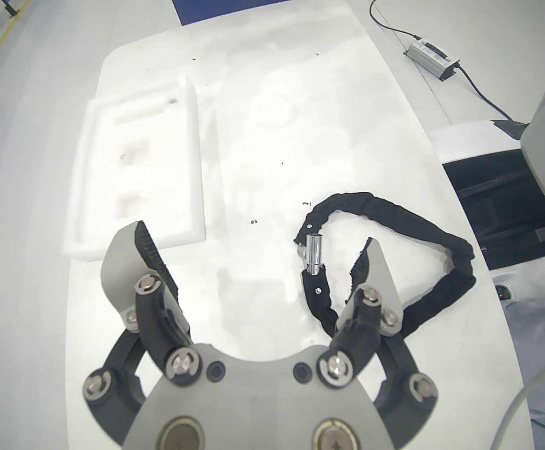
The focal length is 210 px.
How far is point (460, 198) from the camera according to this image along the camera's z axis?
0.586 m

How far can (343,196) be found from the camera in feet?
0.875

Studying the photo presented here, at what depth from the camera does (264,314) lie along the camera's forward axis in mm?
258

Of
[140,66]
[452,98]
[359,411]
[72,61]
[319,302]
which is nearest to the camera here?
[359,411]

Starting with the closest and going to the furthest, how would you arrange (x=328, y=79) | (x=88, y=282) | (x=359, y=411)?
(x=359, y=411) < (x=88, y=282) < (x=328, y=79)

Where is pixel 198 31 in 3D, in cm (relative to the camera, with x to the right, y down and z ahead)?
(-14.7, -46.5, 45.1)

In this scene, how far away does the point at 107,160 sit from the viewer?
32.8cm

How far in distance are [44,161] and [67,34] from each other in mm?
1505

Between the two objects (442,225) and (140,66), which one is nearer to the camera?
(442,225)

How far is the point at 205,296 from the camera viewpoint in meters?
0.274

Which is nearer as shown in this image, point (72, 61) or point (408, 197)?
point (408, 197)

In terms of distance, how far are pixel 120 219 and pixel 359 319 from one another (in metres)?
0.326

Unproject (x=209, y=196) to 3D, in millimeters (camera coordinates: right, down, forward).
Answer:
(-80, -51, 319)

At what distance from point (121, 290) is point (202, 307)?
0.656 feet

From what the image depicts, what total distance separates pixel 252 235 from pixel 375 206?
168mm

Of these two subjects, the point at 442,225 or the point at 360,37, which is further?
the point at 360,37

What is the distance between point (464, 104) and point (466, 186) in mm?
822

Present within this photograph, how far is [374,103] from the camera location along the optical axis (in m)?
0.333

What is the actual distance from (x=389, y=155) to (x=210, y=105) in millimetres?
321

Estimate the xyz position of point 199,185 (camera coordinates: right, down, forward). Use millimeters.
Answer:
(-95, -68, 318)

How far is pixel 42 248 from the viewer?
1025mm

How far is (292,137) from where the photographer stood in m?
0.332

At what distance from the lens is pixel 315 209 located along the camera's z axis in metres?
0.273
